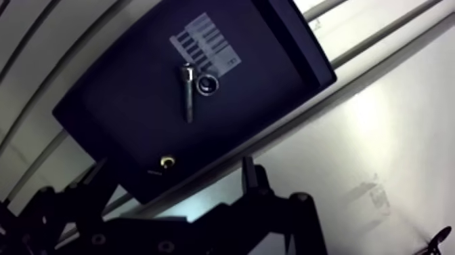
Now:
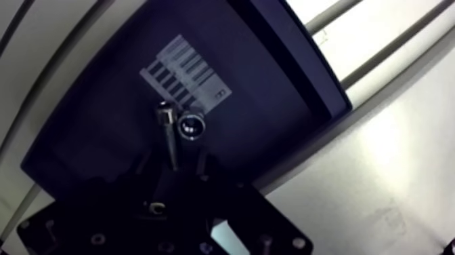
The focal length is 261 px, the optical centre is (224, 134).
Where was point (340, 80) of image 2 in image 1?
[330, 59]
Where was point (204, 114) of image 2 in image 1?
[217, 77]
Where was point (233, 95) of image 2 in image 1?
[242, 63]
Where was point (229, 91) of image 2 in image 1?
[239, 60]
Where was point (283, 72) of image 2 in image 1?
[282, 49]
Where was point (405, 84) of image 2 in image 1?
[385, 69]
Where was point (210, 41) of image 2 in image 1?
[227, 19]
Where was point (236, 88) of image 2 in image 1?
[245, 58]
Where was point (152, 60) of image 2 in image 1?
[180, 30]
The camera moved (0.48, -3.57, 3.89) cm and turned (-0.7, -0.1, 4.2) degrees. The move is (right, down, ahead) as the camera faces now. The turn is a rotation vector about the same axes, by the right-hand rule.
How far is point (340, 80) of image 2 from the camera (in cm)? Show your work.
Same point in image 1: (330, 59)
Lens distortion: too large to triangulate
Depth by eye ~ 17.3 cm
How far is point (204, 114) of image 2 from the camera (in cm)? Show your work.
Same point in image 1: (217, 77)
Lens distortion: small
Without the rotation = (217, 77) rotated by (0.7, 0.1, -4.2) degrees = (213, 74)
Shift in y = 74 - 114 = -40 px
Pixels from centre = 74 - 134 = -60 px
Depth = (focal length * move down - pixels from centre * move ahead) / shift = (261 * (-3.57) - (-60) * 3.89) / (-40) = (-931.77 - (-233.4)) / (-40) = -698.37 / (-40) = 17.5 cm
